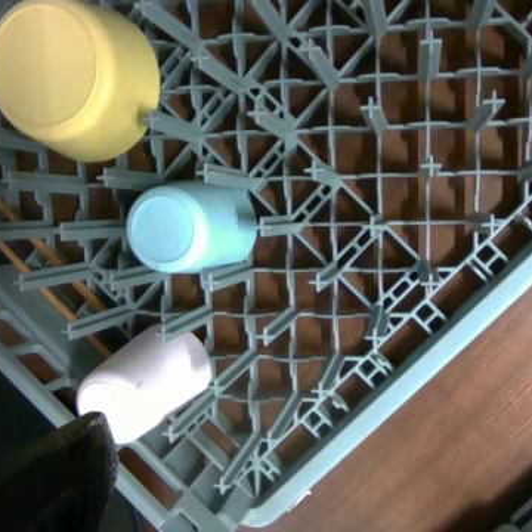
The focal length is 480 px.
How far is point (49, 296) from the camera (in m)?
0.43
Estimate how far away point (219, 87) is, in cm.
39.3
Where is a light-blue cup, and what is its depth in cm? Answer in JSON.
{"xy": [191, 219], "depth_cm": 31.0}
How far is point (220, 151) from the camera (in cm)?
40.3
